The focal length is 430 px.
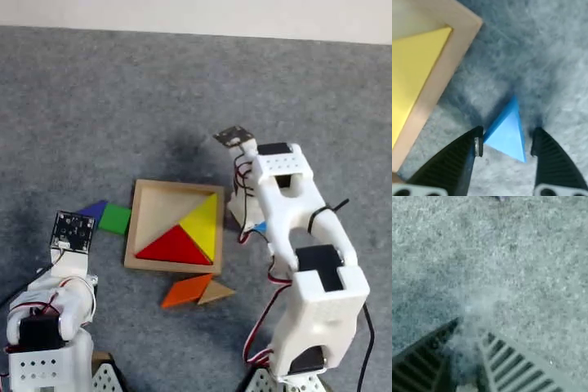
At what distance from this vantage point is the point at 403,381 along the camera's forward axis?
4.12 inches

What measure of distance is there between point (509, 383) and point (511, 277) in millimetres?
43

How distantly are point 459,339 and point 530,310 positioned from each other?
0.024 metres

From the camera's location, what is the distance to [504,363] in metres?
0.107

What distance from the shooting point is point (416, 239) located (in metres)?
0.140

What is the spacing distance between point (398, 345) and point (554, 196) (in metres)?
0.069

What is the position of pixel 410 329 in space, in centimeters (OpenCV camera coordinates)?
(-2.6, 1.1, 14.0)

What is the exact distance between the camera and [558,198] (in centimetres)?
13.3

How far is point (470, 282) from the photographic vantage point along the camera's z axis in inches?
5.38

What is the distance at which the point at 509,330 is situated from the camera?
0.440 feet

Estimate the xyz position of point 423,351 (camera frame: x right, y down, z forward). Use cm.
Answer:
(-1.8, 1.6, 11.7)

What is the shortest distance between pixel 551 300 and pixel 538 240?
0.062ft

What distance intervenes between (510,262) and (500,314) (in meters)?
0.017

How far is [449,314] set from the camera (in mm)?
138

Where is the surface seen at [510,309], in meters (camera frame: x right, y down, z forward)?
(0.006, 0.005, 0.134)

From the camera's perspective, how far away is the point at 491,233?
0.136m

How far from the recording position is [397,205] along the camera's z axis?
142 millimetres
